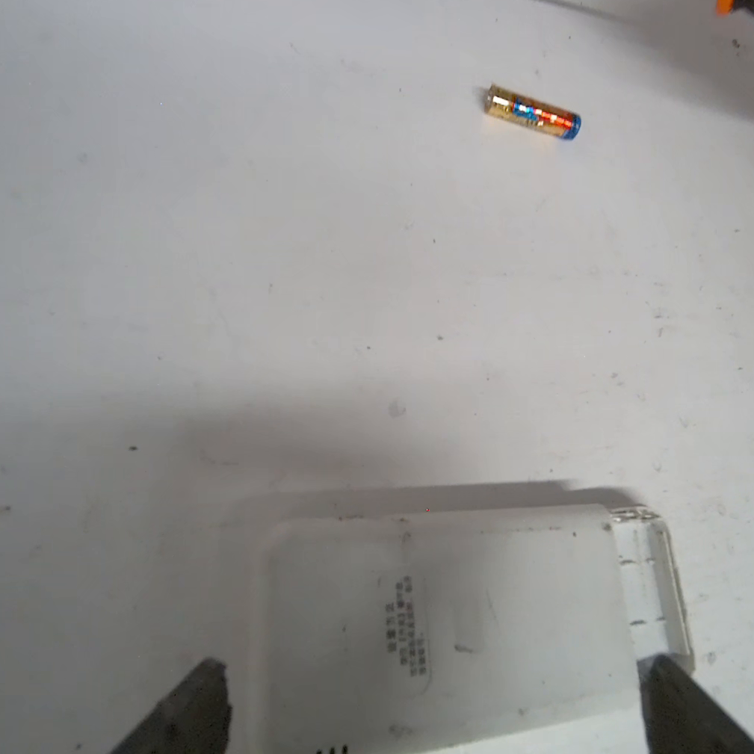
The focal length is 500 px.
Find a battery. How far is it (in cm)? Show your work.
Pixel: (513, 107)
Opposite edges: (485, 97), (578, 130)
Apparent size = sqrt((578 - 485)^2 + (130 - 97)^2) = 99 px
Real size: about 4.4 cm
Distance = focal length * real size / apparent size = 500 * 4.4 / 99 = 22.2 cm
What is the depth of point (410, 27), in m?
0.212
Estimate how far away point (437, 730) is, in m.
0.122
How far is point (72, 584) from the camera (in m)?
0.119
